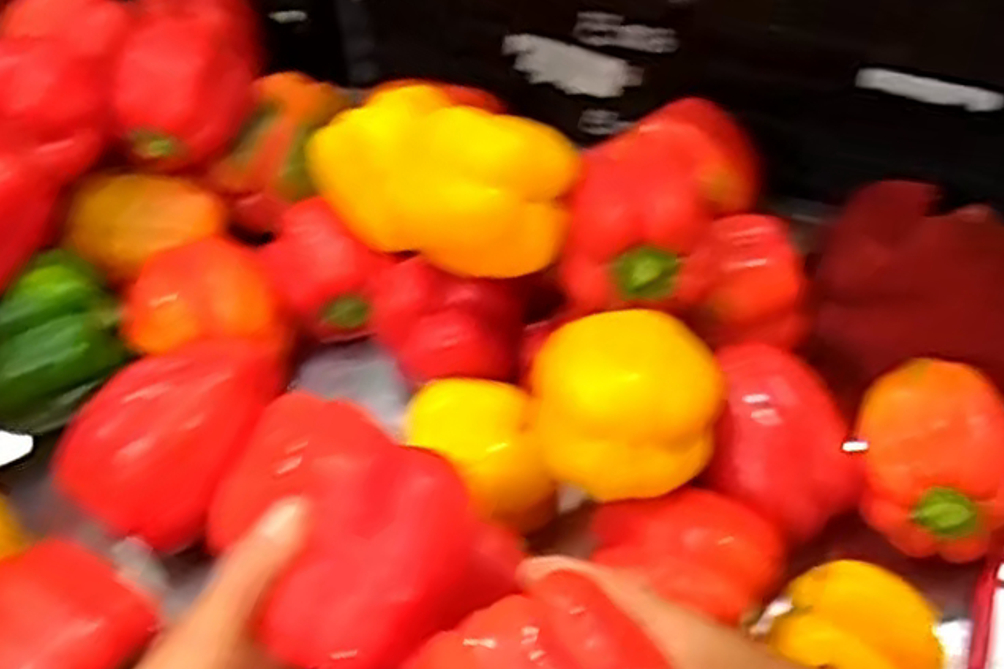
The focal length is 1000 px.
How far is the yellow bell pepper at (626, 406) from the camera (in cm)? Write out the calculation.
Edge pixels: (529, 391), (725, 392)
True size ≈ 9.5 cm
Size in pixels = √((725 − 529)² + (392 − 391)²) = 196 px
Distance from the camera = focal length × true size / size in pixels = 1000 × 9.5 / 196 = 48.5 cm
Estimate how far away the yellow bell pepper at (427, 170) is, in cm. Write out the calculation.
Edge pixels: (309, 143), (567, 217)
True size ≈ 14.8 cm
Size in pixels = √((567 − 309)² + (217 − 143)²) = 268 px
Distance from the camera = focal length × true size / size in pixels = 1000 × 14.8 / 268 = 55.2 cm
